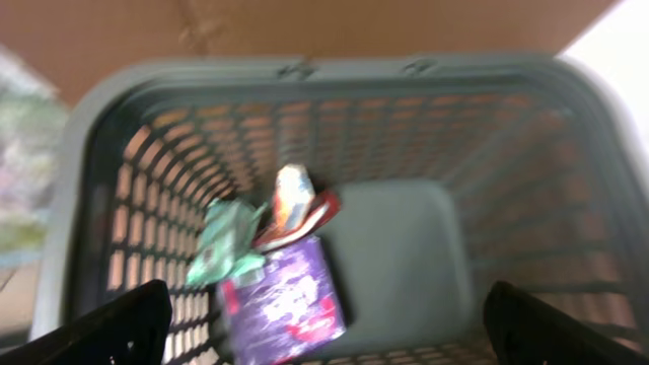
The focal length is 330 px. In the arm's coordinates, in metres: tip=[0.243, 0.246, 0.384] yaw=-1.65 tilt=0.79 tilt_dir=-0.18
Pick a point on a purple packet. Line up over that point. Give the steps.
Purple packet: at (282, 315)
Going straight down, the gripper lands at: (298, 296)
Gap right in the picture ~ -0.017 m
Gap up in the picture ~ -0.021 m
Picture right, in the arm's axes = (cos(yaw), sin(yaw)) = (cos(-1.65), sin(-1.65)) = (-0.079, -0.997)
Picture up, in the arm's axes = (-sin(yaw), cos(yaw)) = (0.997, -0.079)
Move = gap right * picture right + gap up * picture up = -0.017 * (-0.079, -0.997) + (-0.021) * (0.997, -0.079) = (-0.020, 0.019) m
New position = tip + move = (0.243, 0.246) + (-0.020, 0.019) = (0.223, 0.265) m
Distance to move = sqrt((-0.020)**2 + 0.019**2) = 0.028 m
Lined up to begin with (within 0.02 m)? 0.028 >= 0.02, so no
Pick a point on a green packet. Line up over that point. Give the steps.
Green packet: at (226, 257)
Going straight down, the gripper lands at: (298, 296)
Gap right in the picture ~ -0.082 m
Gap up in the picture ~ 0.042 m
Picture right, in the arm's axes = (cos(yaw), sin(yaw)) = (cos(-1.65), sin(-1.65)) = (-0.079, -0.997)
Picture up, in the arm's axes = (-sin(yaw), cos(yaw)) = (0.997, -0.079)
Move = gap right * picture right + gap up * picture up = -0.082 * (-0.079, -0.997) + 0.042 * (0.997, -0.079) = (0.048, 0.078) m
New position = tip + move = (0.243, 0.246) + (0.048, 0.078) = (0.291, 0.324) m
Distance to move = sqrt(0.048**2 + 0.078**2) = 0.092 m
Lined up to begin with (within 0.02 m)? 0.092 >= 0.02, so no
